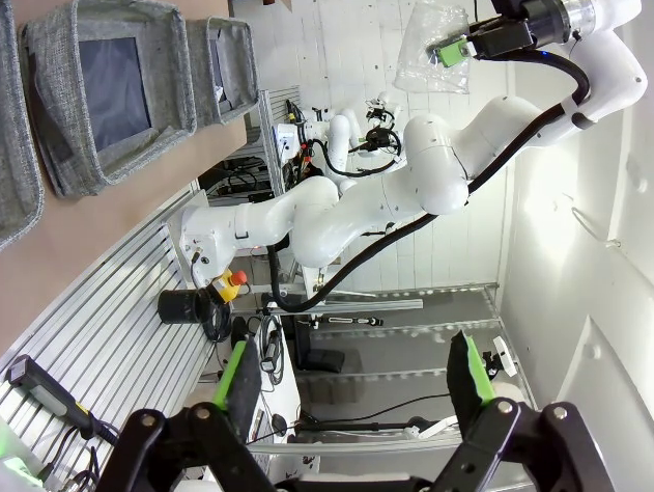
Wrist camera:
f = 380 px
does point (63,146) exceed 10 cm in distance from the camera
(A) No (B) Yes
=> (B) Yes
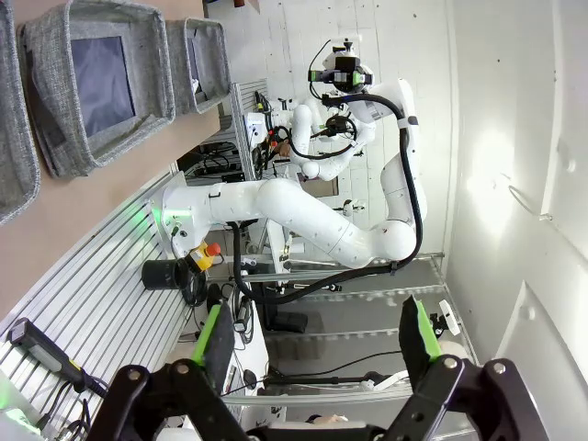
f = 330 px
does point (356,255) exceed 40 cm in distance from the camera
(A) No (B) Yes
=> (B) Yes
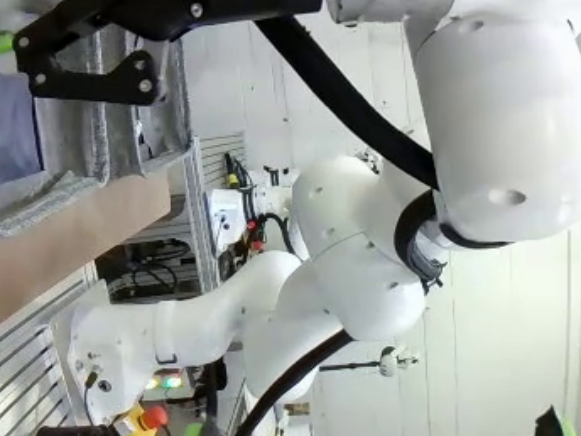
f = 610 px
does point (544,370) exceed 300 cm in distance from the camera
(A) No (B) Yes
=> (B) Yes
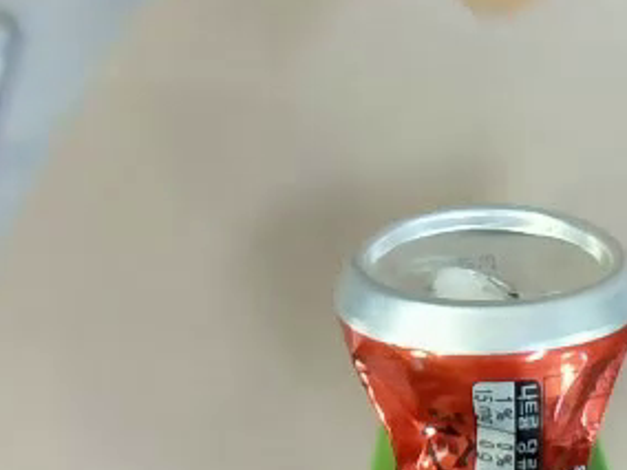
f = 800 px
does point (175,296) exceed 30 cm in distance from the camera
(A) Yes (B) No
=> (B) No
